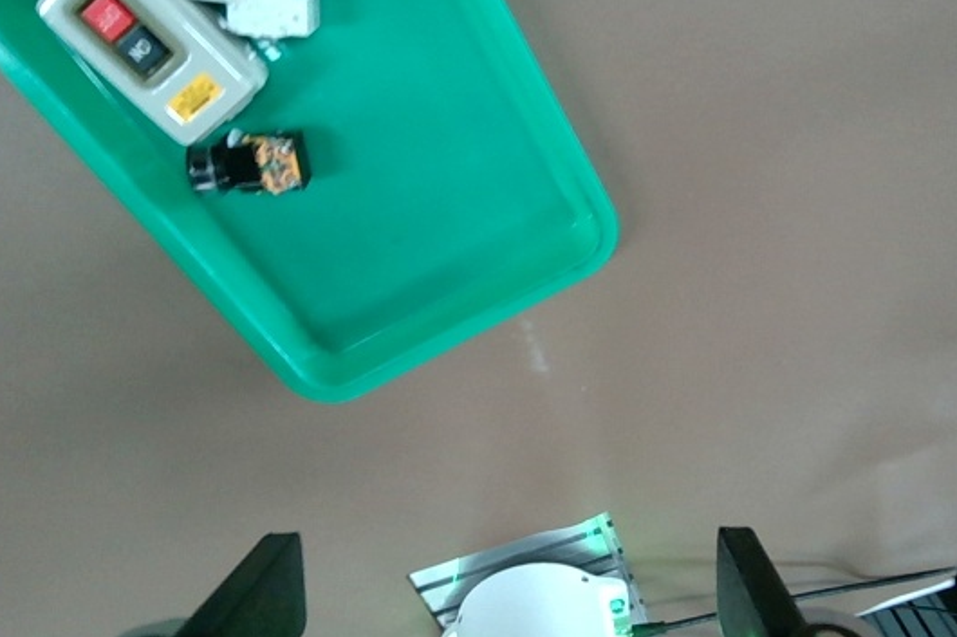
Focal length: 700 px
**Question:** Could you tell me the side and height adjustment to line the gripper up with the tray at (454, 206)? Roughly is fine.
**Answer:** left 62 millimeters and up 84 millimeters

**Question:** How far does the TCP still need to travel forward to reach the level of the tray? Roughly is fine.
**Answer:** 327 millimeters

